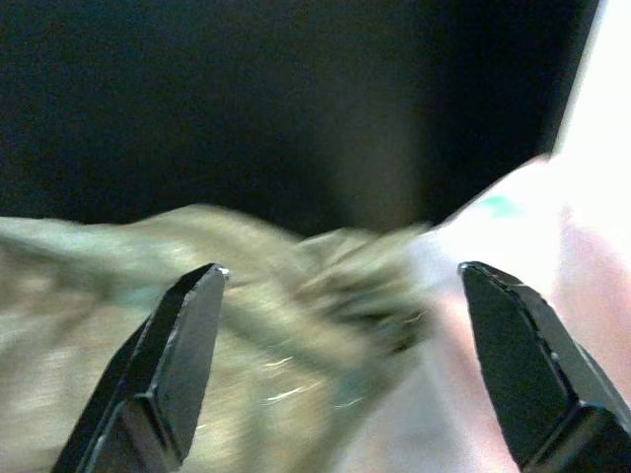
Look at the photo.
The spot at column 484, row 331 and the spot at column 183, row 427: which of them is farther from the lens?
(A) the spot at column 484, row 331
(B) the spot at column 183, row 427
A
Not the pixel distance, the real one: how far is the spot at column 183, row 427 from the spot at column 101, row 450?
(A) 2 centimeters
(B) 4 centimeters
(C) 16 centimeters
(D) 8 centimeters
A
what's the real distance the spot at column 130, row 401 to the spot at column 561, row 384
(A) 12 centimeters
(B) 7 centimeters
B
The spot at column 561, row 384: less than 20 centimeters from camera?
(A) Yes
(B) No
A
